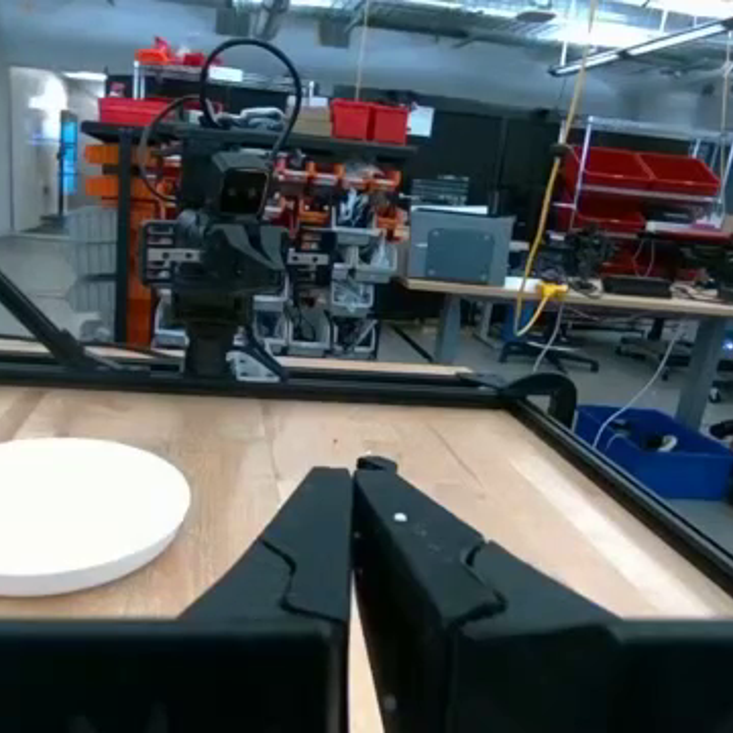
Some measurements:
left or right: gripper position relative to the white plate at (33, 518) in the image?
Right.

Is the gripper's fingertip position past the white plate at (33, 518) after moving 20 centimeters forward?
No.

